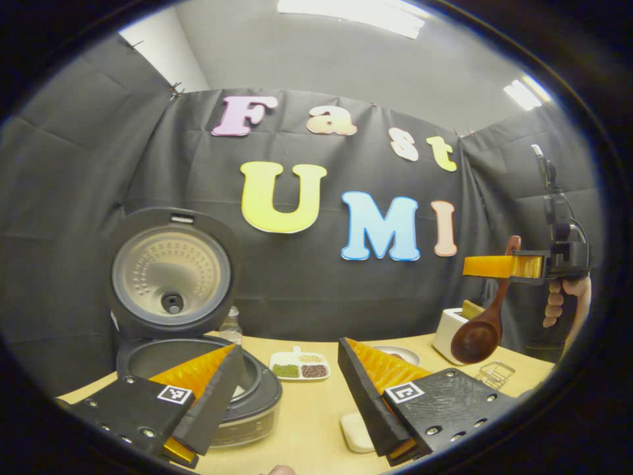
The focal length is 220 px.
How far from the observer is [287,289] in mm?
814

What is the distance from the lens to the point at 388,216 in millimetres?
899

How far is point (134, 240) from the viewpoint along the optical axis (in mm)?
231

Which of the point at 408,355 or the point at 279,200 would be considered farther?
the point at 279,200

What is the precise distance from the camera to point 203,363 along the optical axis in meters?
0.096

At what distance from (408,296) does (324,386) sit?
638mm

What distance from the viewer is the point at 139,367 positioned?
0.582 feet

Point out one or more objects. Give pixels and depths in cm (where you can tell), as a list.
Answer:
- small bottle [231,323]: 50.3 cm
- wooden spoon [478,340]
- pale block [356,432]
- wooden table [316,422]
- rice cooker [256,402]
- plate [395,350]: 59.5 cm

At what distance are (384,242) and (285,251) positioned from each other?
426mm

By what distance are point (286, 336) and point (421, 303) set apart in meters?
0.664

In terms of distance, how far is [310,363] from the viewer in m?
0.546

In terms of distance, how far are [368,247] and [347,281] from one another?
0.621ft

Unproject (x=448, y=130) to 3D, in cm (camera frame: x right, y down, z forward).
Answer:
(97.9, -85.5, 110.8)

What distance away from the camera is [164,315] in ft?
0.974

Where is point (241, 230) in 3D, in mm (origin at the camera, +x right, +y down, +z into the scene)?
(-299, -32, 797)

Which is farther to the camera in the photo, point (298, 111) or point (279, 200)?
point (298, 111)

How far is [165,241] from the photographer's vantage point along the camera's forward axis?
280mm

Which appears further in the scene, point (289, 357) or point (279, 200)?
point (279, 200)
